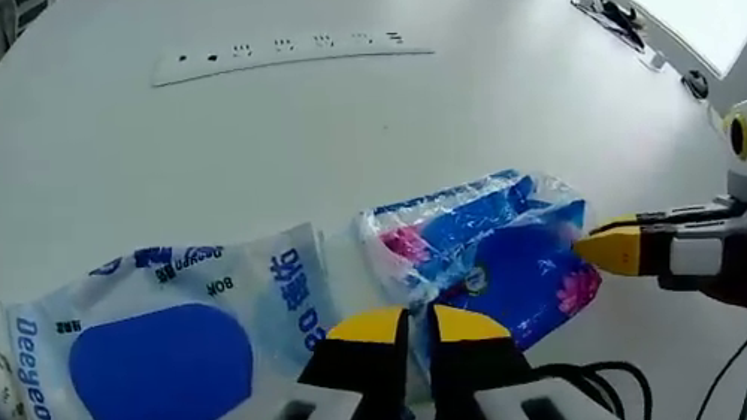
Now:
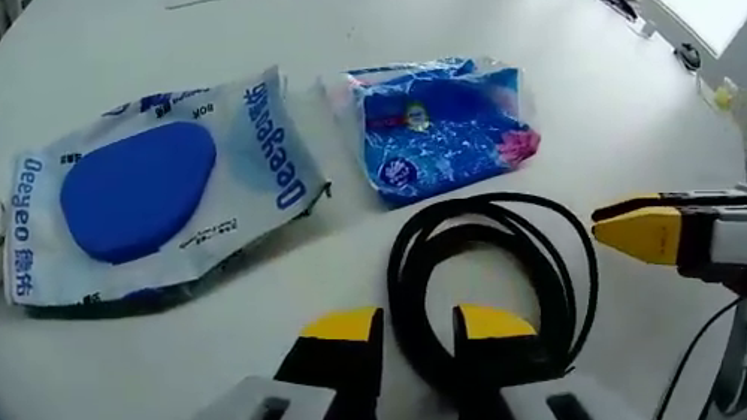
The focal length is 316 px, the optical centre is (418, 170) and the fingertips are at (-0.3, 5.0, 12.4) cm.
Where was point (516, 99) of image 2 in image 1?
[577, 231]
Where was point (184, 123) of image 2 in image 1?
[203, 306]
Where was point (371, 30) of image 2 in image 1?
[399, 114]
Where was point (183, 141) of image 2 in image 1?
[205, 329]
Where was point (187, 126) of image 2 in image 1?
[207, 310]
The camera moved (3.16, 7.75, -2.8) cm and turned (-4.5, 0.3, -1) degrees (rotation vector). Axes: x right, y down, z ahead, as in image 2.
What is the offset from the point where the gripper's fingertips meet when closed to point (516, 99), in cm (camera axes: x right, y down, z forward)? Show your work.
Match in image 1: (577, 231)
Lens distortion: too large to triangulate
Estimated depth ≈ 22.1 cm
Right of the camera ≈ 7.2 cm
Down from the camera ≈ -5.2 cm
Offset = (right, down, depth) - fingertips = (7.2, -5.2, 22.1) - (-0.3, 5.0, 12.4) = (7.5, -10.2, 9.7) cm
Would closing now pinch that exact spot? no
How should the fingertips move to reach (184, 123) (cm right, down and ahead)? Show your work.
Match in image 1: (203, 306)
Lens distortion: too large to triangulate
Estimated depth ≈ 14.2 cm
Right of the camera ≈ -13.3 cm
Down from the camera ≈ -2.7 cm
Offset = (right, down, depth) - fingertips = (-13.3, -2.7, 14.2) - (-0.3, 5.0, 12.4) = (-13.0, -7.7, 1.8) cm
Would closing now pinch that exact spot? no
